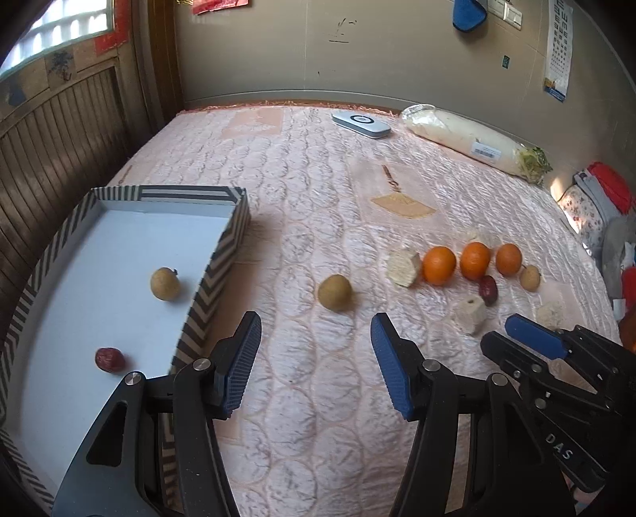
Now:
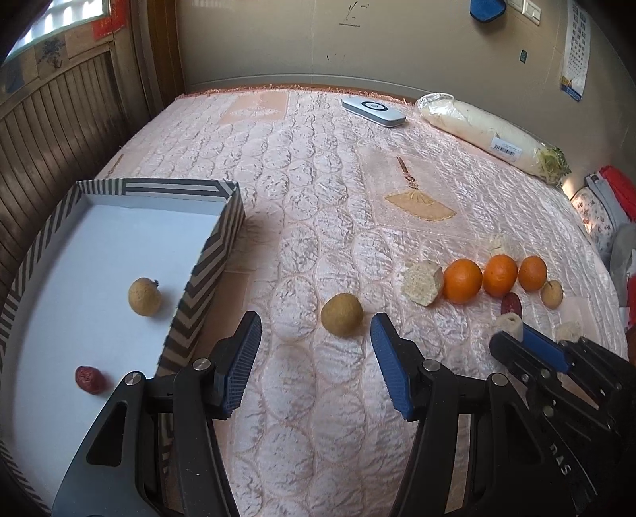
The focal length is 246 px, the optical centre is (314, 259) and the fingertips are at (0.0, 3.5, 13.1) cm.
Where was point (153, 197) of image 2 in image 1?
[166, 202]
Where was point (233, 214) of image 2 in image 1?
[241, 215]
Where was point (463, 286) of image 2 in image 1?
[439, 269]
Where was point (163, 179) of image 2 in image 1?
[177, 186]
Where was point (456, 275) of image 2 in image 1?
[432, 259]
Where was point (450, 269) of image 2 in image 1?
[428, 255]
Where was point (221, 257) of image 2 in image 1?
[232, 250]
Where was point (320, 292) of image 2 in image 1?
[316, 277]
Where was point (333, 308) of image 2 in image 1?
[326, 286]
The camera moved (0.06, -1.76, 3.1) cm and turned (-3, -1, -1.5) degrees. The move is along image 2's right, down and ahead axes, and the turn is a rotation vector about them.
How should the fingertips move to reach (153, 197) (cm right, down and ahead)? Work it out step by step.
Match in image 1: (166, 202)
Lens distortion: too large to triangulate
Depth by eye: about 18.0 cm
Right of the camera: about -14.4 cm
Down from the camera: about -5.5 cm
From the fingertips = (right, down, depth) - fingertips = (-14.4, -5.5, 18.0) - (0.0, 3.5, 13.1) = (-14.4, -9.0, 4.9) cm
Between the fingers? no
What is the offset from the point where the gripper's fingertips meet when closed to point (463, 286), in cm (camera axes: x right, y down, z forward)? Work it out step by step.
Match in image 1: (439, 269)
Lens distortion: too large to triangulate
Depth by eye: about 14.0 cm
Right of the camera: about 9.8 cm
Down from the camera: about 1.8 cm
From the fingertips = (right, down, depth) - fingertips = (9.8, 1.8, 14.0) - (0.0, 3.5, 13.1) = (9.8, -1.7, 0.9) cm
Between the fingers? no
